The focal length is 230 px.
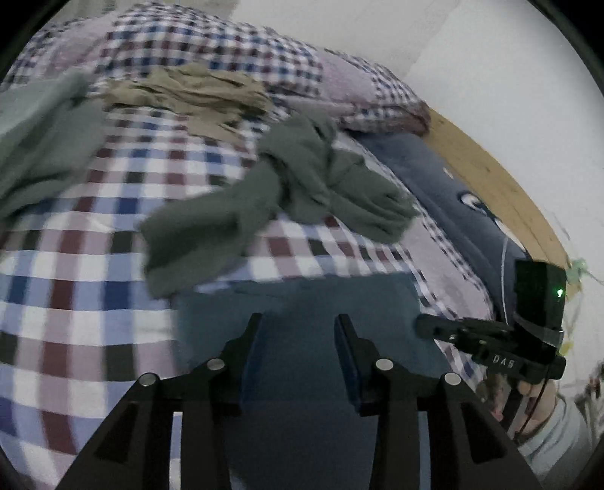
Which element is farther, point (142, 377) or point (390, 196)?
point (390, 196)

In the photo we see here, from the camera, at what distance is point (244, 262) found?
0.195m

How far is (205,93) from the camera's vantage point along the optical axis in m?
0.308

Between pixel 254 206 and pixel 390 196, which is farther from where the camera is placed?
pixel 390 196

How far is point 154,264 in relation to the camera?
14.1 cm

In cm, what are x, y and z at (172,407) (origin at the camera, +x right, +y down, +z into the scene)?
(-4.4, 5.2, 6.1)

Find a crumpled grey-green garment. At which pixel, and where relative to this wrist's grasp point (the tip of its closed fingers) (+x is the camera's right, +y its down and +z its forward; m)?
[302,181], offset (0.006, -0.127, 0.125)

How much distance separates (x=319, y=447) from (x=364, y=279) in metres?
0.168

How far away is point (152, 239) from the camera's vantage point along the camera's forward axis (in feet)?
0.430

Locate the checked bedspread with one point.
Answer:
(76, 264)

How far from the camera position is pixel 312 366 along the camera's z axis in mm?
149

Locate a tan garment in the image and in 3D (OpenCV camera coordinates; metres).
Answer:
(196, 98), at (-0.181, -0.294, 0.313)

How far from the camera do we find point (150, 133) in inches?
9.75

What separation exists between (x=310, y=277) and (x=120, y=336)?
6.52 inches

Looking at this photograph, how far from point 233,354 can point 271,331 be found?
7.2 cm

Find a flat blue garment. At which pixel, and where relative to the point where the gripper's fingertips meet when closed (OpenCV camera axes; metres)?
(302, 302), offset (0.004, -0.002, 0.054)

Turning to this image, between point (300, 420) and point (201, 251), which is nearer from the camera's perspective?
point (300, 420)

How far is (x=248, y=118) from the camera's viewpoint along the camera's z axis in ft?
1.306

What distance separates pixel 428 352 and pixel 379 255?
17.8 cm

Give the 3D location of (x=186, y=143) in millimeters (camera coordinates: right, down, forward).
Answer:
(-154, -164, 265)

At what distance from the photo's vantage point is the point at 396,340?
7.63 inches
